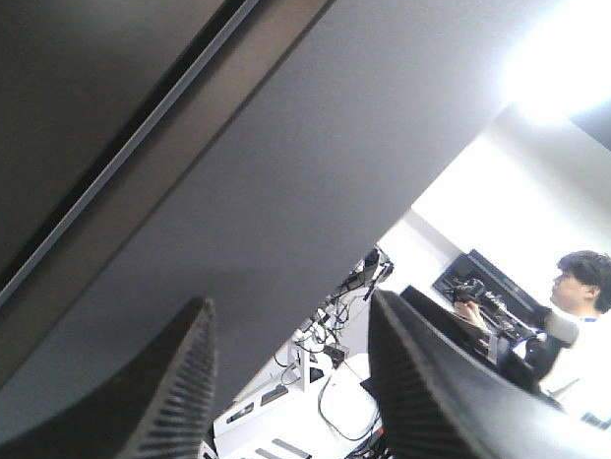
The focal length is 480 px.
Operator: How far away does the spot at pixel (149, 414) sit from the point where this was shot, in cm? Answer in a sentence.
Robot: From the viewpoint of this photo, the spot at pixel (149, 414) is 7.3 centimeters away.
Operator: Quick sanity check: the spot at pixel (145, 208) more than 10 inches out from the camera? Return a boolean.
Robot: false
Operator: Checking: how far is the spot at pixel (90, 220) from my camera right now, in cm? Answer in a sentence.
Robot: The estimated depth of the spot at pixel (90, 220) from the camera is 15.3 centimeters.
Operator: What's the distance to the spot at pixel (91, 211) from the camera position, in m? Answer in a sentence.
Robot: The camera is separated from the spot at pixel (91, 211) by 0.153 meters.
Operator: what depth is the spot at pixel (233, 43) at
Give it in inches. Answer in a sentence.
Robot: The distance from the camera to the spot at pixel (233, 43) is 5.8 inches.
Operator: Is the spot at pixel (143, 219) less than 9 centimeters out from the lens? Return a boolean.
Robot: false
